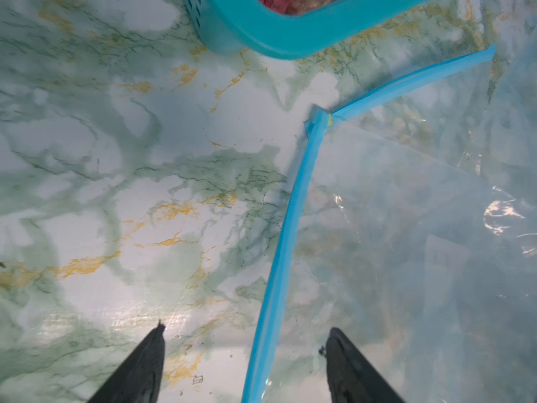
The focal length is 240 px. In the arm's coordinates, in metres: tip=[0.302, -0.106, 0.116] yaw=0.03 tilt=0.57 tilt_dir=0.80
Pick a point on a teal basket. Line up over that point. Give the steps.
Teal basket: at (234, 24)
Going straight down, the gripper lands at: (185, 262)
Offset right in the picture ≈ -0.003 m
Offset up in the picture ≈ 0.111 m
Picture right, in the arm's axes = (cos(yaw), sin(yaw)) = (cos(0.03), sin(0.03)) = (1.000, 0.030)
Picture up, in the arm's axes = (-sin(yaw), cos(yaw)) = (-0.030, 1.000)
Move = offset right × picture right + offset up × picture up = -0.003 × (1.000, 0.030) + 0.111 × (-0.030, 1.000) = (-0.006, 0.111) m
Target = tip + move = (0.302, -0.106) + (-0.006, 0.111) = (0.296, 0.005) m
Length of the move = √((-0.006)² + 0.111²) = 0.111 m
Lined up before moving (within 0.02 m)? 0.111 ≥ 0.02, so no
